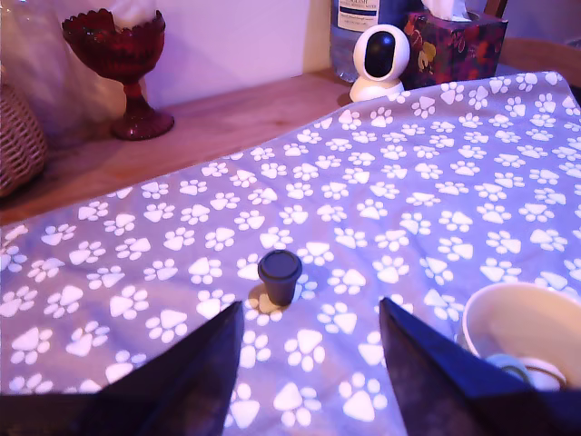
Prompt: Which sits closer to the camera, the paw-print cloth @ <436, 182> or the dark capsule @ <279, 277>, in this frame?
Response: The dark capsule.

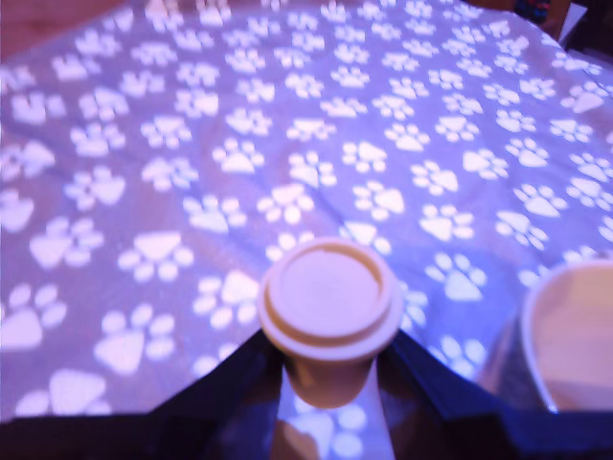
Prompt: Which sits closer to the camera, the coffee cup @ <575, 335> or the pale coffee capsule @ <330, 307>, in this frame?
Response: The pale coffee capsule.

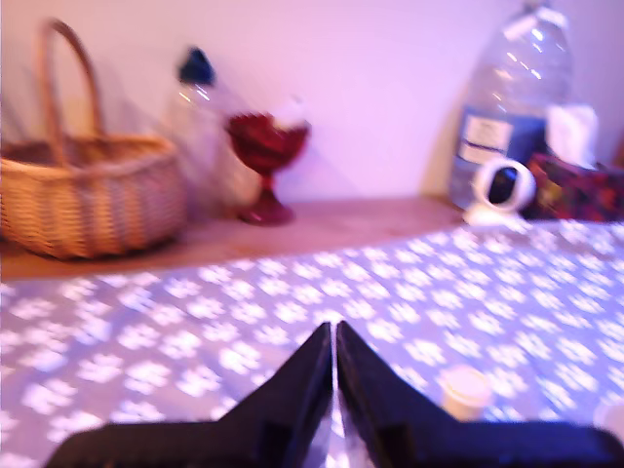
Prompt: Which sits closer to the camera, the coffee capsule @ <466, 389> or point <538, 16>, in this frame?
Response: The coffee capsule @ <466, 389>.

